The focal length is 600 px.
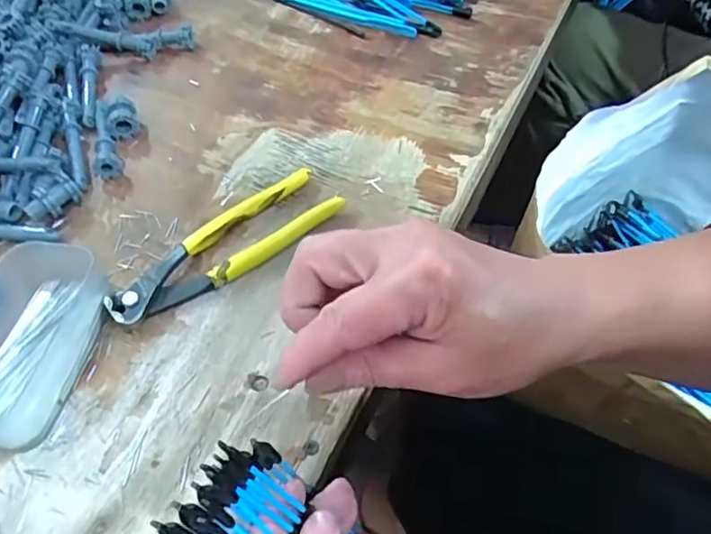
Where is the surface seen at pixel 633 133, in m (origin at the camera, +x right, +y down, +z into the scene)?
(0.275, -0.132, 0.597)

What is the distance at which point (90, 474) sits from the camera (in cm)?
32.4

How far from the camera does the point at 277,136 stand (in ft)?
1.57

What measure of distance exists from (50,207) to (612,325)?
375 millimetres

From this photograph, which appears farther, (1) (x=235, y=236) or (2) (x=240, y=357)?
(1) (x=235, y=236)

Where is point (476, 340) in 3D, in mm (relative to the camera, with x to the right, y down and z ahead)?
(43, 26, 213)

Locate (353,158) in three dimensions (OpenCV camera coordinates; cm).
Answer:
(-0.1, -8.2, 45.8)

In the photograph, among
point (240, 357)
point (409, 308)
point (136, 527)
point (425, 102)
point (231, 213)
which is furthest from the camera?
point (425, 102)

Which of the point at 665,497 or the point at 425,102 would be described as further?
the point at 425,102

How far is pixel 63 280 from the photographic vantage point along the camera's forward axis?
1.331ft

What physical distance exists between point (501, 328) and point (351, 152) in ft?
0.91

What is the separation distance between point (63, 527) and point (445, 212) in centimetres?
29.2

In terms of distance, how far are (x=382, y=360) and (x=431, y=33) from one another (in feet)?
1.33

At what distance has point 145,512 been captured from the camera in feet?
1.01

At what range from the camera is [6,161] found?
0.45 meters

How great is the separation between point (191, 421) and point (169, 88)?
326mm

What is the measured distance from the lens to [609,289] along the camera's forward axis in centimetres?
24.3

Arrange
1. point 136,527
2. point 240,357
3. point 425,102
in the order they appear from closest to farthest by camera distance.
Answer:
point 136,527
point 240,357
point 425,102

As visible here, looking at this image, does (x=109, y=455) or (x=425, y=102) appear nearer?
(x=109, y=455)

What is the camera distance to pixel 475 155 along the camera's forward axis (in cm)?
44.7

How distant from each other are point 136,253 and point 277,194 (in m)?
0.10

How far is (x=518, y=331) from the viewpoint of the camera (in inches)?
8.42

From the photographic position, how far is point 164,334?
0.37 metres
